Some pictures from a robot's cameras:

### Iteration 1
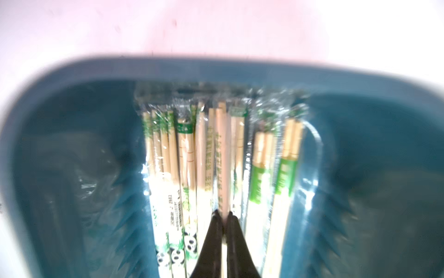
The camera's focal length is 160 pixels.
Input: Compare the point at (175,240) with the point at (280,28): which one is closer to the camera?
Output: point at (280,28)
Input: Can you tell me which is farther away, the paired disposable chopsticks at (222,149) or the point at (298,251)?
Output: point at (298,251)
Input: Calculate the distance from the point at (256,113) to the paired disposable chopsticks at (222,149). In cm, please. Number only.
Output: 3.0

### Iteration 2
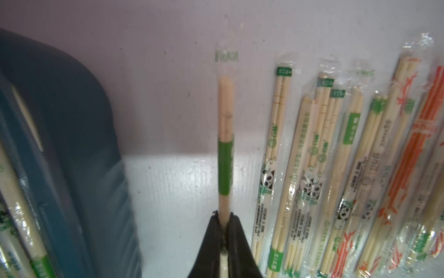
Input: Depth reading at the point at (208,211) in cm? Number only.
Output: 14.7
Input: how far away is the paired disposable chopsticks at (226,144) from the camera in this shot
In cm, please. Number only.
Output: 7.3
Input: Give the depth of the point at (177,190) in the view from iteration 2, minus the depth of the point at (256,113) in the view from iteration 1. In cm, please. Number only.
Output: 4.0

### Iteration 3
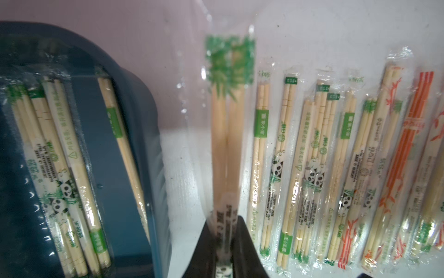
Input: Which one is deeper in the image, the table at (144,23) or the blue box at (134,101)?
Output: table

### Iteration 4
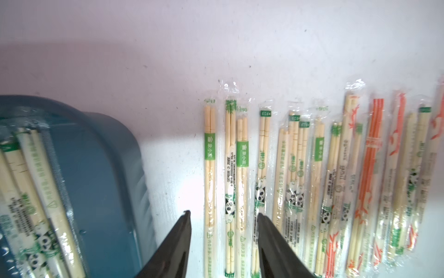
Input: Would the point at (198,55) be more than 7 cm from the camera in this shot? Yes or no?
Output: yes
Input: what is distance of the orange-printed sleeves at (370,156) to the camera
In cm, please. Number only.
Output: 19.0

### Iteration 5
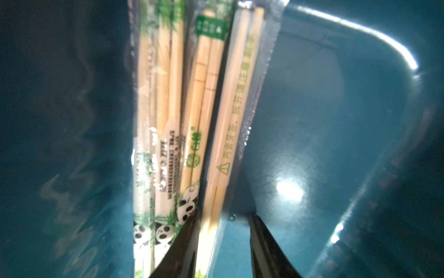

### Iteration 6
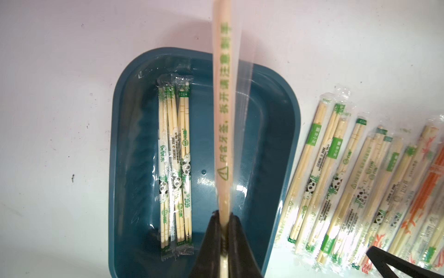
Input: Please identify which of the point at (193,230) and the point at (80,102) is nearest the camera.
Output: point at (80,102)
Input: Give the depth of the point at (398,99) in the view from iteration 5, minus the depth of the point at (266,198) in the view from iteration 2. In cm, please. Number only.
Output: -7.8
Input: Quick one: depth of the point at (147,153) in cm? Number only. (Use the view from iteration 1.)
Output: 11.2
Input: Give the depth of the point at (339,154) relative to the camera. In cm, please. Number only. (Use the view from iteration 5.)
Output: 8.0
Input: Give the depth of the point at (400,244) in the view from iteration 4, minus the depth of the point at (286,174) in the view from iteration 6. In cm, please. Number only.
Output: 7.2
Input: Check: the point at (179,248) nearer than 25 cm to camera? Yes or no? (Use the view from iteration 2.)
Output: yes
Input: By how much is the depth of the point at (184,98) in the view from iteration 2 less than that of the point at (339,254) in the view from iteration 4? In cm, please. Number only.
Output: 8.9
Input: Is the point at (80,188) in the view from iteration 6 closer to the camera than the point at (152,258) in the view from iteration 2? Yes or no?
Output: no
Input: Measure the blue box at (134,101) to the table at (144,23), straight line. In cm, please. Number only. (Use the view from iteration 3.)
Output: 8.8
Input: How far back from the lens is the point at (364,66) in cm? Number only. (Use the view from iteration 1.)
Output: 9.2
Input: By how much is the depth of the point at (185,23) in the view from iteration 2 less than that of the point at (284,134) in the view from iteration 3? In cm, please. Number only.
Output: 5.5
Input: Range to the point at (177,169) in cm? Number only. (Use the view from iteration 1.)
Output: 10.9
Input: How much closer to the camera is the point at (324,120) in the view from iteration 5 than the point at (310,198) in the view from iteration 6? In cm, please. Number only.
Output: 14.8
